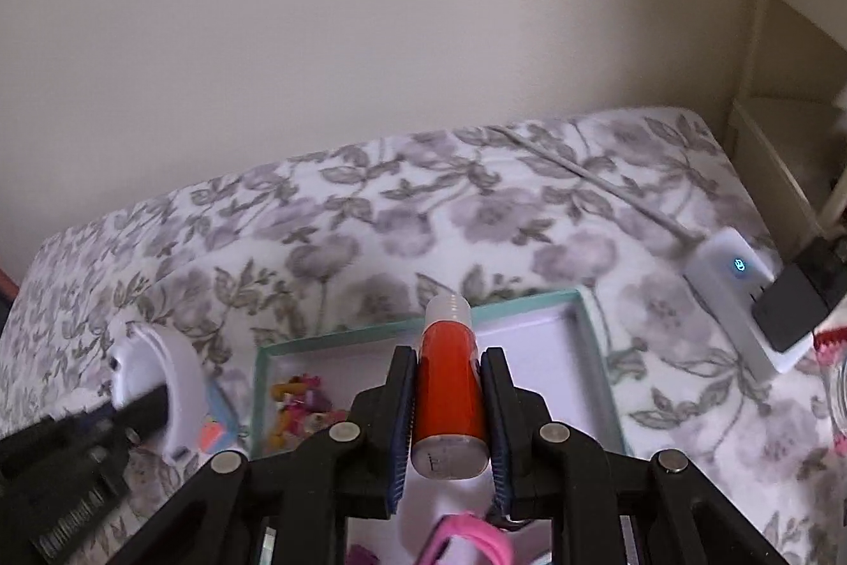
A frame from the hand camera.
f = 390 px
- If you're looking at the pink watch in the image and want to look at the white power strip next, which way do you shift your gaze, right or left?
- Right
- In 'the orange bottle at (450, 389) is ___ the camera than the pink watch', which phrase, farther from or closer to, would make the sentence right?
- Closer to
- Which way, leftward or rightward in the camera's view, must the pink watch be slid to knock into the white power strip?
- Rightward
